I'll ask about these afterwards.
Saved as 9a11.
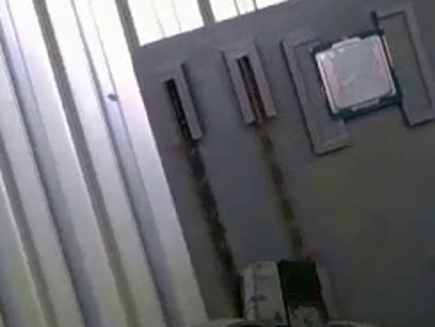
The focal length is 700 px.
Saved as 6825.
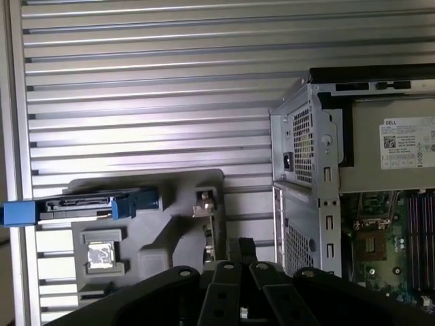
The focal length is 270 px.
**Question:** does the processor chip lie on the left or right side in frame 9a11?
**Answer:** right

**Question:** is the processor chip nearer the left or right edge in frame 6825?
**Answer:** left

